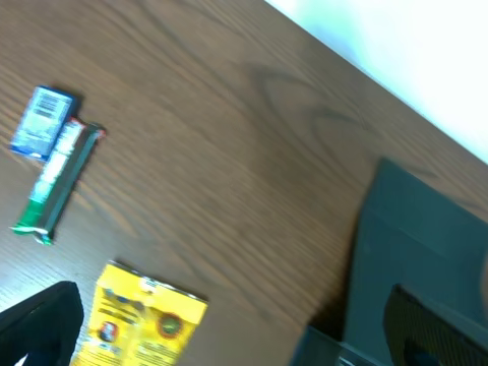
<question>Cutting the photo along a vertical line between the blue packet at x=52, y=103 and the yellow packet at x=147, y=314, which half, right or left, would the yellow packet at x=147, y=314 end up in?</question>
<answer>right</answer>
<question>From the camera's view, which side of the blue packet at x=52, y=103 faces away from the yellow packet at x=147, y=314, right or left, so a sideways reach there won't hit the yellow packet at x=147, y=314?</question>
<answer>left</answer>
